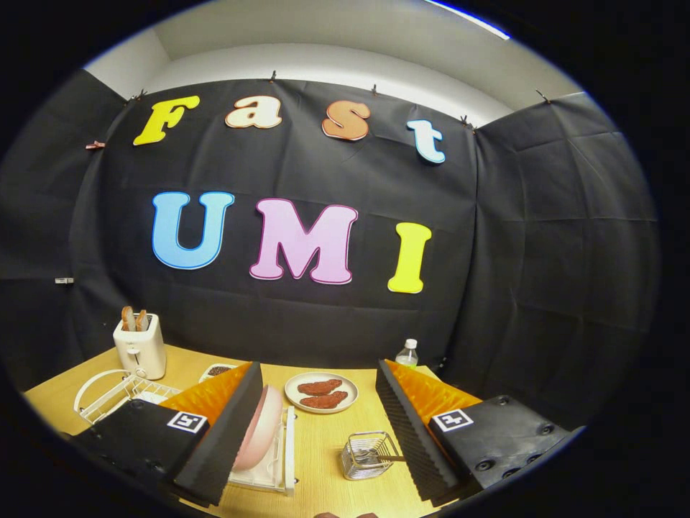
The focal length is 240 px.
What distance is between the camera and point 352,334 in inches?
31.22

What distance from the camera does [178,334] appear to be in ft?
2.085

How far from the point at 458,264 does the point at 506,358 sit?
516 millimetres

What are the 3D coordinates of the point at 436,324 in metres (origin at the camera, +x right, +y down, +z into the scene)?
(0.394, 0.312, 0.909)

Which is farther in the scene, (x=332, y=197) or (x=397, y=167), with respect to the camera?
(x=397, y=167)

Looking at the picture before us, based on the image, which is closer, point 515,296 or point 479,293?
point 515,296

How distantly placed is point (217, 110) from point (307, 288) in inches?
35.64

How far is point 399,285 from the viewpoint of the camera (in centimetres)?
84.6

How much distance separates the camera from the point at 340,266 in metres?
0.778

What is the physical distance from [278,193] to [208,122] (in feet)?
1.600

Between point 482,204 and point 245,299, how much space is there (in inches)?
43.33

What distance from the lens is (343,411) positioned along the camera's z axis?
0.475 m

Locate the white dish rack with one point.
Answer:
(278, 471)

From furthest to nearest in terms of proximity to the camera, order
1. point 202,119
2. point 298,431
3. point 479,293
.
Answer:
point 479,293, point 202,119, point 298,431

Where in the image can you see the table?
(318,460)

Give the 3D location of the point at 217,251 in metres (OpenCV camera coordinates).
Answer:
(-0.406, -0.032, 0.676)

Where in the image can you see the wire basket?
(367, 455)

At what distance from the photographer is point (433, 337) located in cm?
90.9

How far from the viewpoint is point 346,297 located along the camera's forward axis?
30.98 inches

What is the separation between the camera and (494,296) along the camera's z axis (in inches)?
33.12
